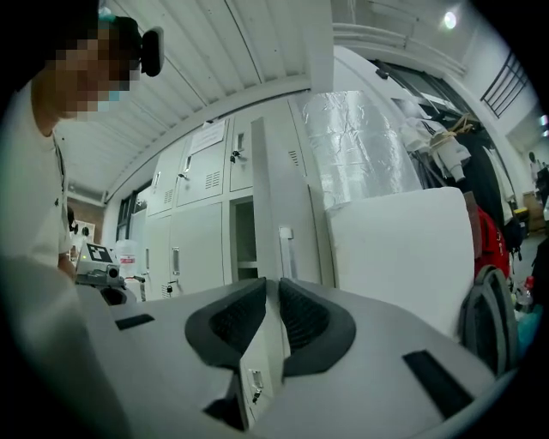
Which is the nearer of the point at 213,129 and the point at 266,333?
the point at 266,333

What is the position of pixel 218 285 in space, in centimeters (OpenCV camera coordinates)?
(-17.9, 21.7, 37.5)

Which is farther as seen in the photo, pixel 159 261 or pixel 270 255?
pixel 159 261

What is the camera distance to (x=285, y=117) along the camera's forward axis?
1.467ft

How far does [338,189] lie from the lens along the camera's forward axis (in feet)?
1.172

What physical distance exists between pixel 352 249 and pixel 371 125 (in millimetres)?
553

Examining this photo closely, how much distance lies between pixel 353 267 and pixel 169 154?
104.5 cm

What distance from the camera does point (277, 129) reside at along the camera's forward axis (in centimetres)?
44.2

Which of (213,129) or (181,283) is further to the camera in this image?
(213,129)

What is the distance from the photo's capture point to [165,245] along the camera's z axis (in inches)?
18.79

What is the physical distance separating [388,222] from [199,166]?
704 millimetres

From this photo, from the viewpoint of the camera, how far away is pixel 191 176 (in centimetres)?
51.4

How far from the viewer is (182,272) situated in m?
0.421

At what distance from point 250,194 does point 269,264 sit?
1.083ft

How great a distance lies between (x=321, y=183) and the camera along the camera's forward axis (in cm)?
36.2

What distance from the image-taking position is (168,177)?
575 millimetres

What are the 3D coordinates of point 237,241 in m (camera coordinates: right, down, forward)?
(-0.121, 0.077, 0.417)

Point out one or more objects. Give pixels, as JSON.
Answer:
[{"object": "narrow upright handle", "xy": [286, 249]}]
